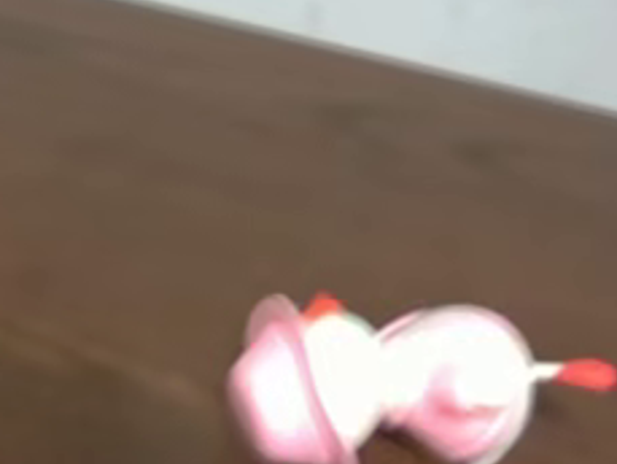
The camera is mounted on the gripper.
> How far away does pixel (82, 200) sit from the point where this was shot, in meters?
About 0.400 meters.
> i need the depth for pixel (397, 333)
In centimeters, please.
About 31.1 centimeters.
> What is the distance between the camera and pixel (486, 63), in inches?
About 23.5 inches.
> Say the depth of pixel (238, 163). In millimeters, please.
About 457 millimeters.
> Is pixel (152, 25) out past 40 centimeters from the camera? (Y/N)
Y.
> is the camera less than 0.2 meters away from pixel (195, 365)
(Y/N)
N.
